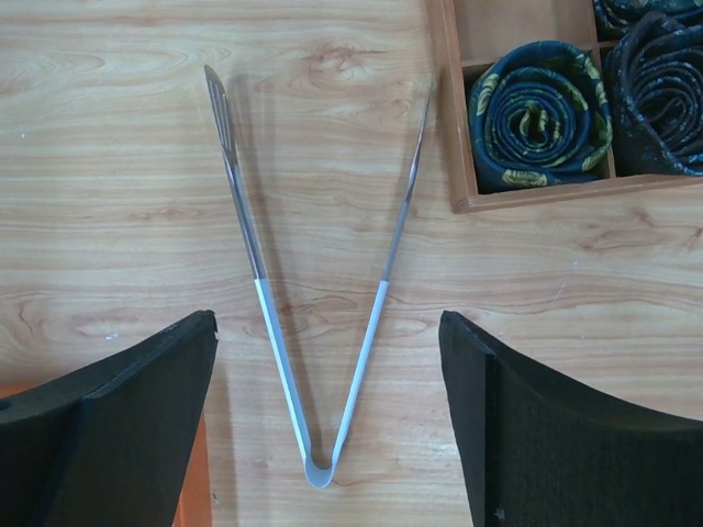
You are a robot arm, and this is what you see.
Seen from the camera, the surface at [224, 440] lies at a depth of 33.9 centimeters.
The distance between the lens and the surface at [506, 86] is 29.1 centimeters.
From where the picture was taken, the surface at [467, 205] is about 29.2 centimeters away.
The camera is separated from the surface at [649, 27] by 26.4 centimeters.
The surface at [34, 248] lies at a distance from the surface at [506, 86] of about 34.8 centimeters.
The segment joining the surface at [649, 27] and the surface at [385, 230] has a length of 19.4 centimeters.
